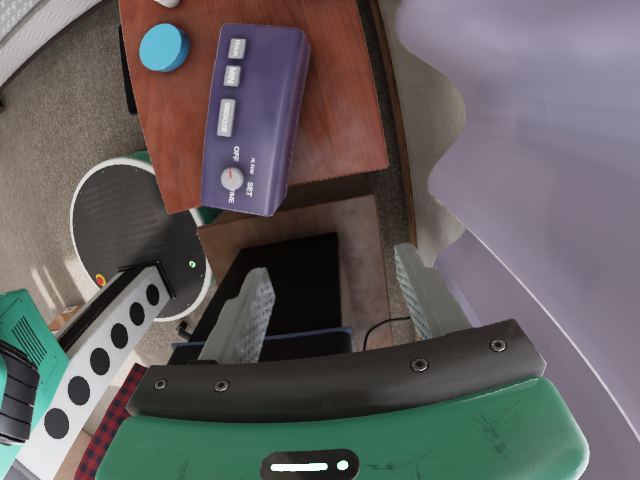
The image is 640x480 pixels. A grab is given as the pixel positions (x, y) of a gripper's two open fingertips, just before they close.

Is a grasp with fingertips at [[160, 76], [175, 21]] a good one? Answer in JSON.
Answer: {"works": true}

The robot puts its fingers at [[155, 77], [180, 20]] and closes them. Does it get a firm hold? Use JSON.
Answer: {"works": true}

